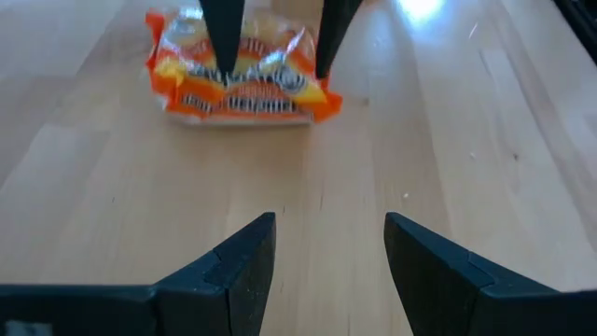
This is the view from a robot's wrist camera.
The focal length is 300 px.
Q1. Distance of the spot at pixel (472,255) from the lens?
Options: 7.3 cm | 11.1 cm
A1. 7.3 cm

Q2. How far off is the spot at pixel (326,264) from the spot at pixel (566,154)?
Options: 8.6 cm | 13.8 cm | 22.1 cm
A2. 22.1 cm

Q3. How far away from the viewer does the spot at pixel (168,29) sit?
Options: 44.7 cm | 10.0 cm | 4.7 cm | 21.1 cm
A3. 21.1 cm

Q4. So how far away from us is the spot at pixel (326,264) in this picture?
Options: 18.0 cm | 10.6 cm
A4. 18.0 cm

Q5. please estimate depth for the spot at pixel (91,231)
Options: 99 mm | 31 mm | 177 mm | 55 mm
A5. 177 mm

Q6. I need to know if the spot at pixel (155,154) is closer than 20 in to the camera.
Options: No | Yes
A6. Yes

